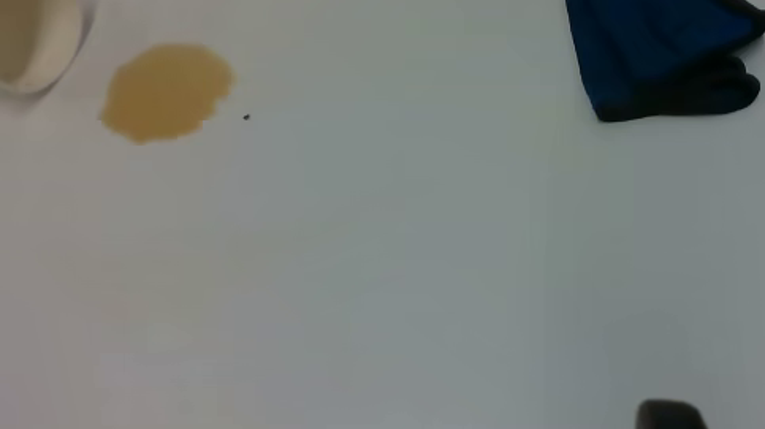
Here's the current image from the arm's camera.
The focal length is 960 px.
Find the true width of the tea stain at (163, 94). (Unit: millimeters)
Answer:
79 mm
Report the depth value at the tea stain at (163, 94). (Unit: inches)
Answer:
24.1 in
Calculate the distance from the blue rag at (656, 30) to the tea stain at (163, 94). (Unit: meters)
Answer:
0.313 m
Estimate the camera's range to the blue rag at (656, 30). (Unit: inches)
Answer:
24.0 in
